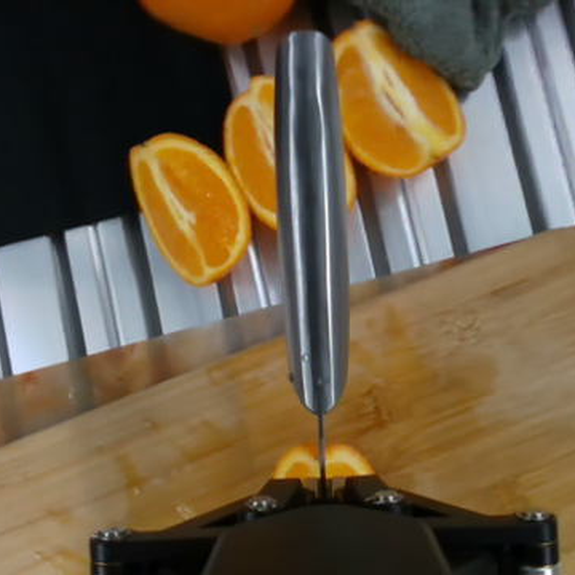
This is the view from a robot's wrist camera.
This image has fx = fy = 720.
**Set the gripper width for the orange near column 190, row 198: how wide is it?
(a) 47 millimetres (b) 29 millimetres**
(a)

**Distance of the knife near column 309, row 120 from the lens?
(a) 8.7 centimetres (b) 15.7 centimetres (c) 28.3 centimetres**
(b)

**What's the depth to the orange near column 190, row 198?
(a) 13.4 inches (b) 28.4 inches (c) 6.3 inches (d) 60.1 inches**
(a)

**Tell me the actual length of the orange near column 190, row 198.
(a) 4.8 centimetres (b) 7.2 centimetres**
(b)

